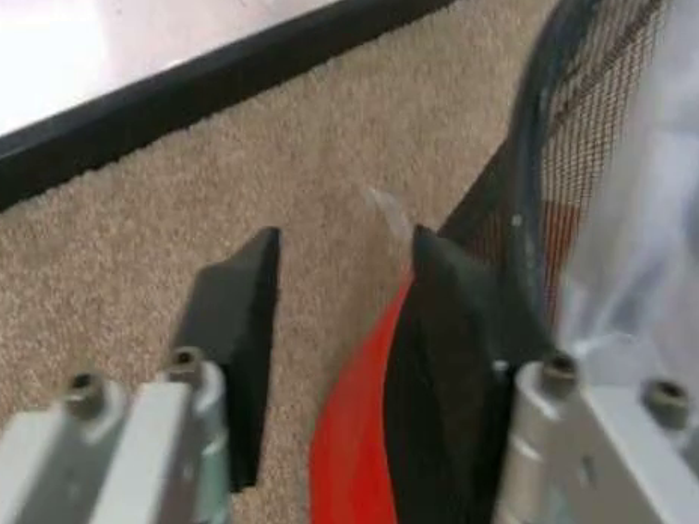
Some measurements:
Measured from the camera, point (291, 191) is 40 centimeters away.
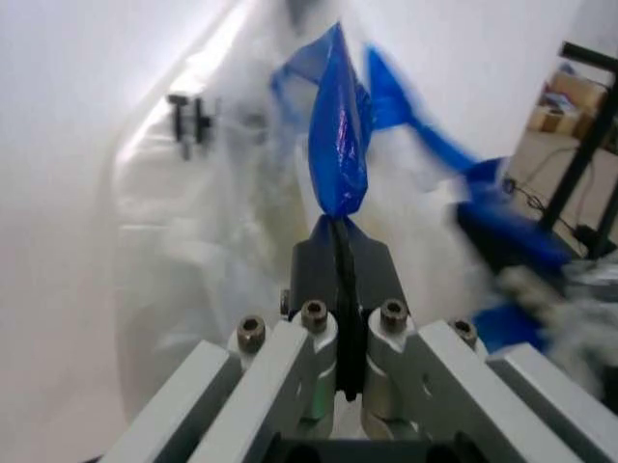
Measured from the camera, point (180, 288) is 30 centimeters away.
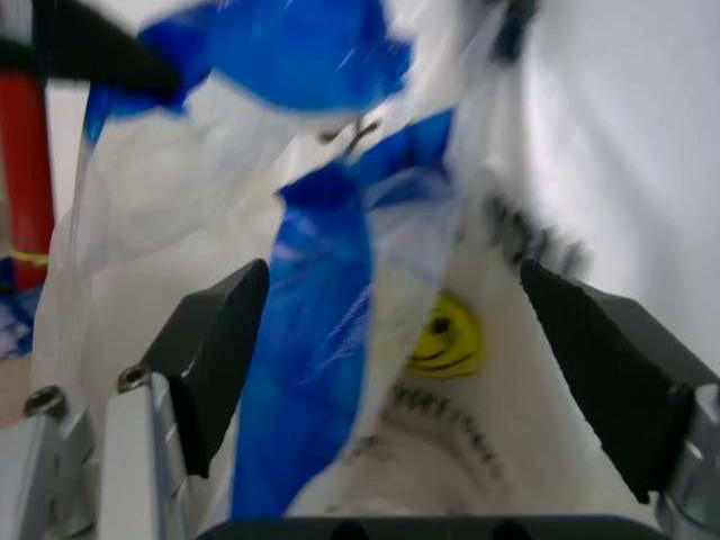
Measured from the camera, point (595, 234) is 22 centimeters away.
